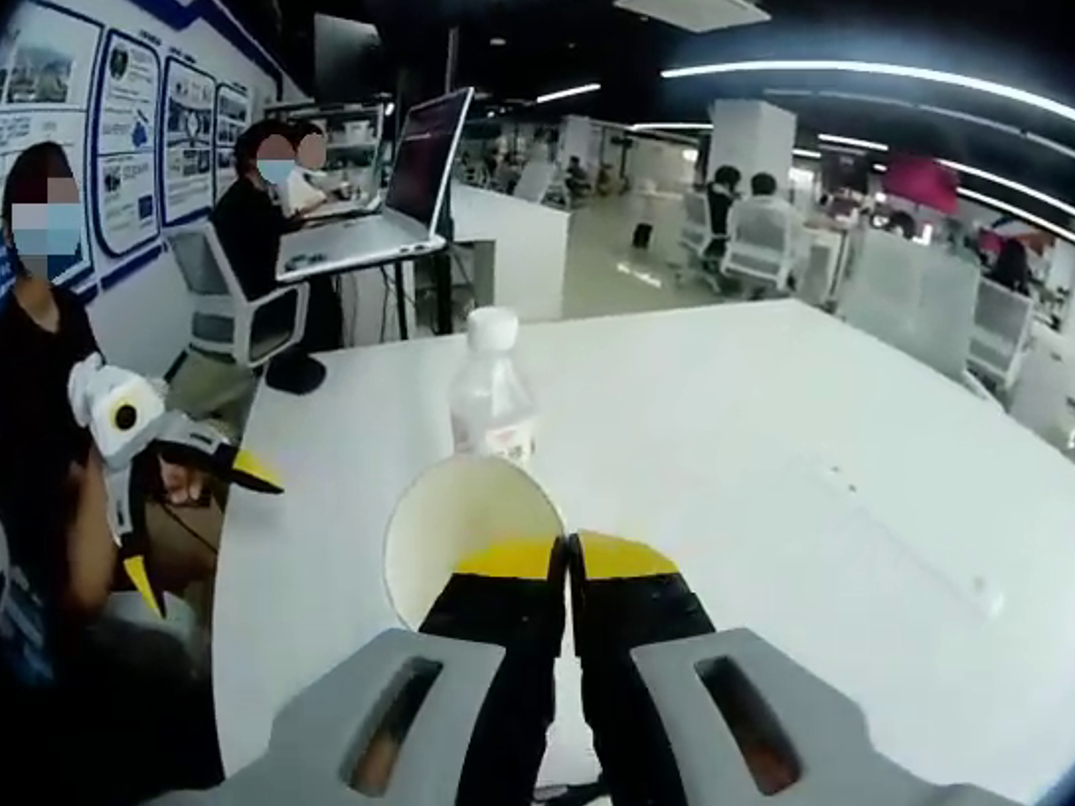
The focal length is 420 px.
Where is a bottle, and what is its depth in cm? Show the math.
Location: (493, 403)
Edges: (451, 387), (526, 387)
Apparent size = 526 − 451 = 75 px
Actual size ≈ 5.0 cm
Distance = focal length × actual size ÷ apparent size = 420 × 5.0 ÷ 75 = 28.0 cm
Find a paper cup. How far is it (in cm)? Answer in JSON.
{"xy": [471, 502], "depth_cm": 13.8}
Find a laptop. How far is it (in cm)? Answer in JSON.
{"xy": [396, 232], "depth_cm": 67.0}
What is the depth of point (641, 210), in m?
4.874
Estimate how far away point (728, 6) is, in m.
2.285
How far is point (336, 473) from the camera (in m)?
0.350
